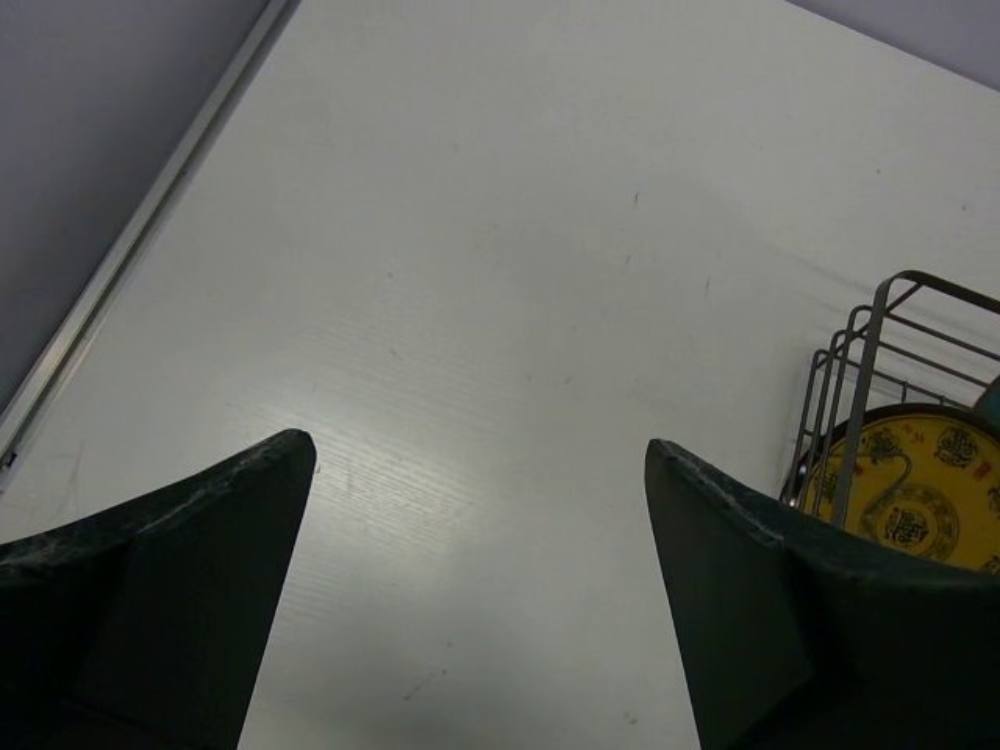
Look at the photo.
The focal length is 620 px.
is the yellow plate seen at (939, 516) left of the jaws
No.
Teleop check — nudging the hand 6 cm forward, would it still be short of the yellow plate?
Yes.
